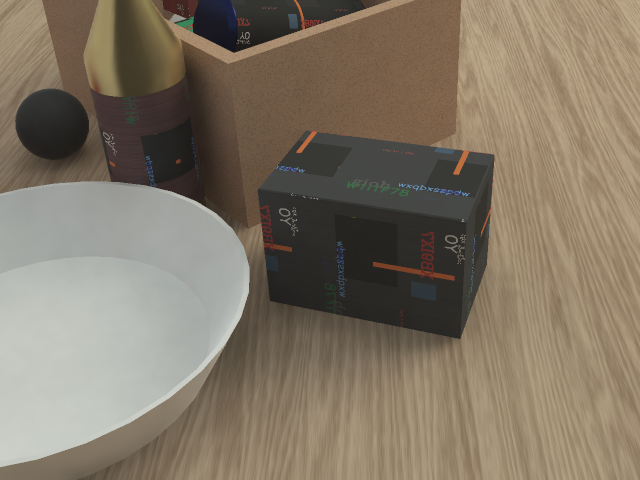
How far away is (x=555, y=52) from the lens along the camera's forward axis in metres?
0.798

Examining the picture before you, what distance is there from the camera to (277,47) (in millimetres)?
529

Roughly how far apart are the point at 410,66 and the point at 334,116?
0.073m

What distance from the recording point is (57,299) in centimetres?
51.9

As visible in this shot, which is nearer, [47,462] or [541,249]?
[47,462]

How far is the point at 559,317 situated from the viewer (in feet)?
1.597

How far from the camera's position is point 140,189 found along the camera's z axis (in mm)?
544

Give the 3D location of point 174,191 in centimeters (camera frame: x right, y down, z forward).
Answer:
(-9.5, -3.2, 55.6)

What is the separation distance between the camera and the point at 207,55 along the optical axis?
52.8cm

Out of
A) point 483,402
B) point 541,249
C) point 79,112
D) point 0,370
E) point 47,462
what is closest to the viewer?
point 47,462

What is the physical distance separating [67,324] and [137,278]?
0.054 metres

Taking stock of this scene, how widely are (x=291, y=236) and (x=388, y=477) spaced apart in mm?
146

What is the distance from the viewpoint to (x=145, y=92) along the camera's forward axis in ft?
1.683

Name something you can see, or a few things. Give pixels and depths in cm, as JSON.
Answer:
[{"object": "ball", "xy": [52, 124], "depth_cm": 64.0}]

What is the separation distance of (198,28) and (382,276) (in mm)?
252

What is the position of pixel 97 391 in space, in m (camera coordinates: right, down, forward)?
(-0.118, 0.081, 0.451)

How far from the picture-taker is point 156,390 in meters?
0.450

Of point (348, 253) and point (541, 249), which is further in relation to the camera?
point (541, 249)
